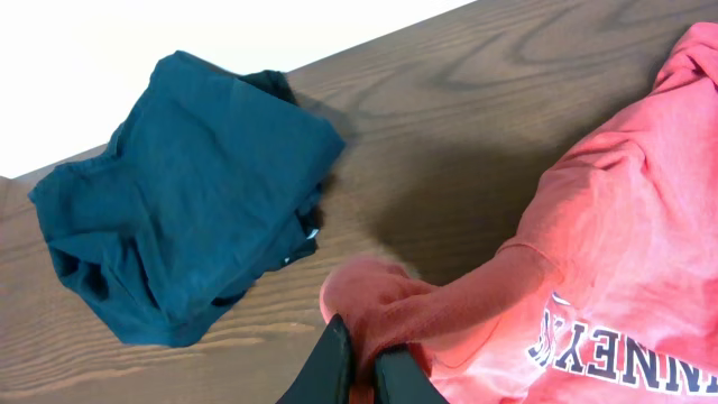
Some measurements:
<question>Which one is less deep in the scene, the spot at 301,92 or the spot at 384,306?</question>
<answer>The spot at 384,306, it seems.</answer>
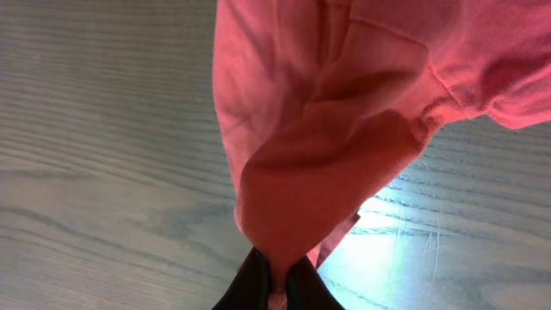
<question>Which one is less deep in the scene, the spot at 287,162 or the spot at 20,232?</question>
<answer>The spot at 287,162, it seems.</answer>
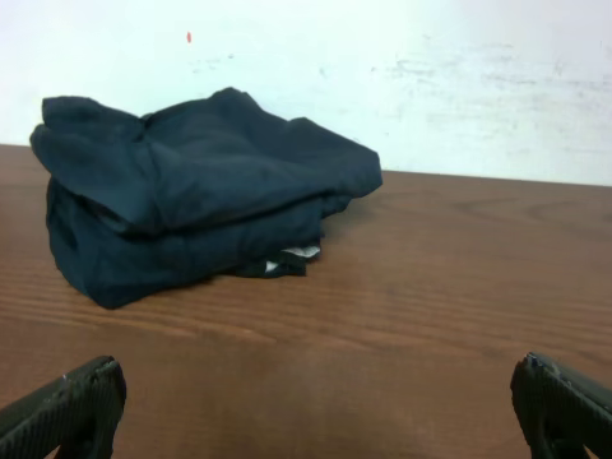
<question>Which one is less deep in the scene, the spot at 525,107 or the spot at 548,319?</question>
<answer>The spot at 548,319, it seems.</answer>
